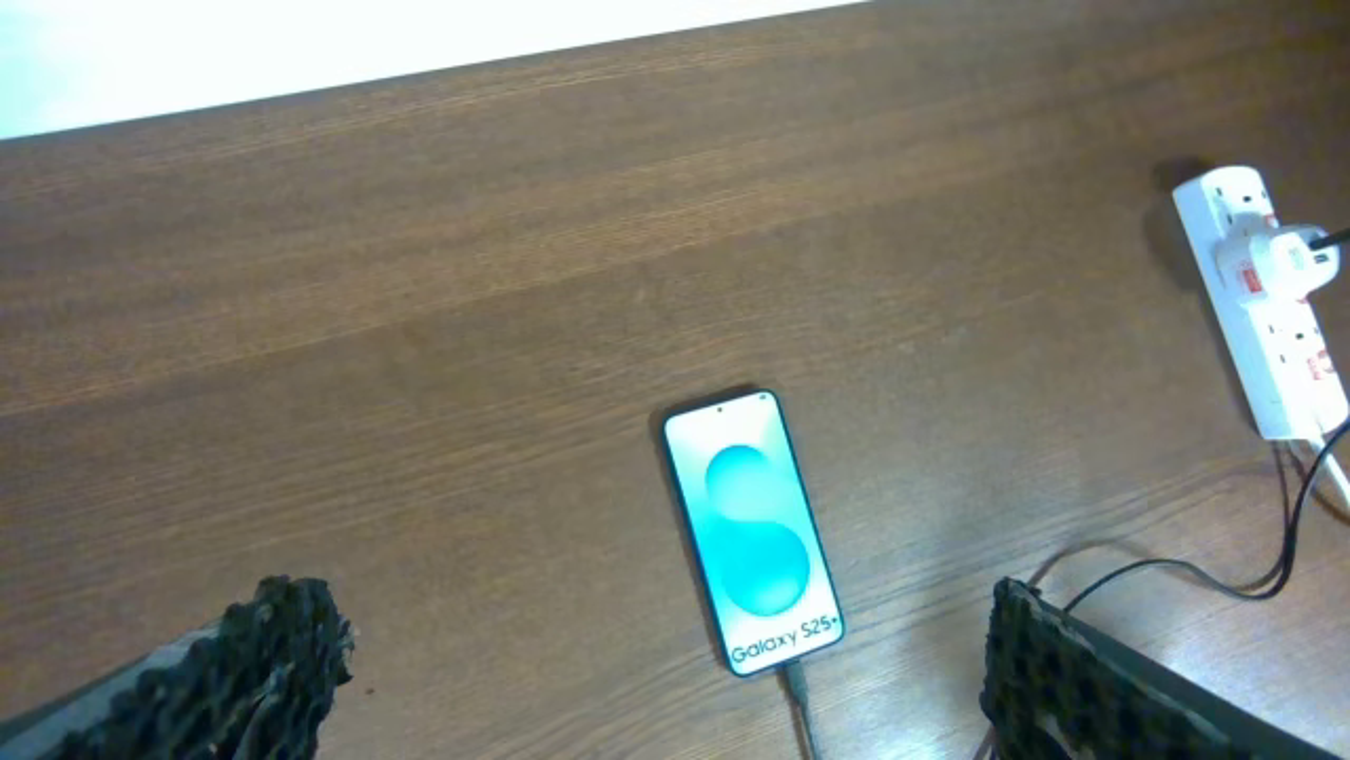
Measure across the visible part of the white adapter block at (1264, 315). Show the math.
Physical span ≈ 21.0 cm
Opposite edges: (1210, 171), (1312, 440)
Span in pixels = sqrt((1312 - 1210)^2 + (440 - 171)^2) = 288 px
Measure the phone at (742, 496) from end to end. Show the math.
Physical span ≈ 15.8 cm
Opposite edges: (715, 402), (790, 660)
Span in pixels = sqrt((790 - 715)^2 + (660 - 402)^2) = 269 px
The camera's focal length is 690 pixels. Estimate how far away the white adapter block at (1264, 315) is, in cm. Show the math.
Distance = focal length * physical span / span in pixels = 690 * 21.0 / 288 = 50.3 cm
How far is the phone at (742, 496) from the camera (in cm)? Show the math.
Distance = focal length * physical span / span in pixels = 690 * 15.8 / 269 = 40.5 cm
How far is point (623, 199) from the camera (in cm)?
43.7
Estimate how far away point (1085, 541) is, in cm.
46.8
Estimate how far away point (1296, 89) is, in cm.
58.1
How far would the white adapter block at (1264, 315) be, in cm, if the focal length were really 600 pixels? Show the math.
Distance = focal length * physical span / span in pixels = 600 * 21.0 / 288 = 43.8 cm
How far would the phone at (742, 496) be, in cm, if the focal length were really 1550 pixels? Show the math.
Distance = focal length * physical span / span in pixels = 1550 * 15.8 / 269 = 91.0 cm
